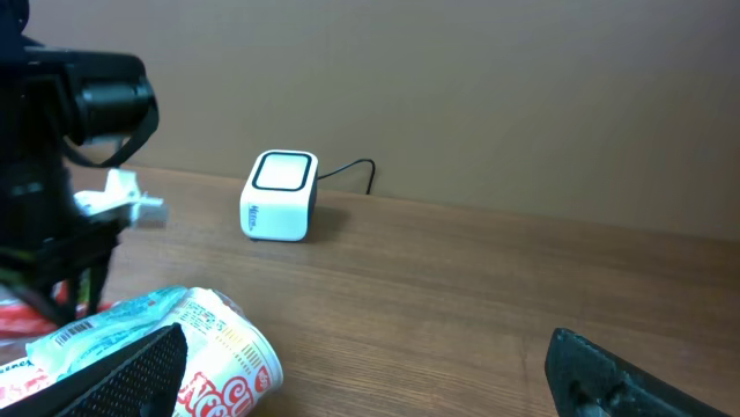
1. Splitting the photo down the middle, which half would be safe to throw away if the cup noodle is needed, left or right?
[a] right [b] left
[a]
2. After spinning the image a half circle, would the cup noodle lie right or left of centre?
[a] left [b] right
[b]
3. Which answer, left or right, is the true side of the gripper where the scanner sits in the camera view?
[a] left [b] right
[a]
